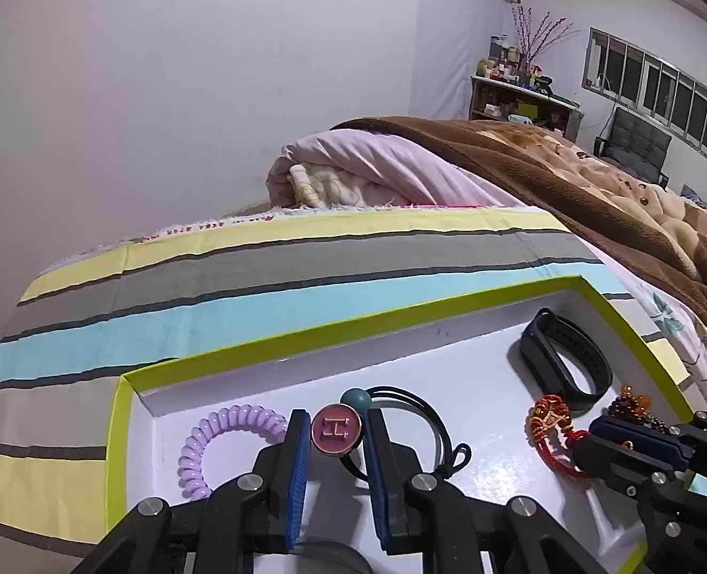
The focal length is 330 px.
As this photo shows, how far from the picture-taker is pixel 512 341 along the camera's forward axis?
0.595 feet

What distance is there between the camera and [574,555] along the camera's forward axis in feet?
0.131

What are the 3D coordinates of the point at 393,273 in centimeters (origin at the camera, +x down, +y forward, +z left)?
(-0.9, 22.9, -2.8)

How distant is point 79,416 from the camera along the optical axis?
12.3 centimetres

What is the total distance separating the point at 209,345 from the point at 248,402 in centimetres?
5.0

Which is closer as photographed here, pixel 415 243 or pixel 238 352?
pixel 238 352

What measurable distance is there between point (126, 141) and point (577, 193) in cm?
117.8

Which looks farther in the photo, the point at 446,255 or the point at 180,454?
the point at 446,255

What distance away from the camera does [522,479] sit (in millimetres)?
116

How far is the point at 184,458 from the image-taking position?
113mm

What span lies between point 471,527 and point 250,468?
9.4 cm

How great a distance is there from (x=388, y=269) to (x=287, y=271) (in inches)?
2.78

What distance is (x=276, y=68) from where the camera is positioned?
1.011 meters

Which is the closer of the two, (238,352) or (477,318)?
(238,352)

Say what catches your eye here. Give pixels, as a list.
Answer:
- black hair tie (428, 415)
- purple spiral hair tie (198, 452)

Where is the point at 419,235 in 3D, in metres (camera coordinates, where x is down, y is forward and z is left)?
(-0.044, 0.271, -0.055)

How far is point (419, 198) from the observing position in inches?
18.31

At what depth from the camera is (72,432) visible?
0.115 metres
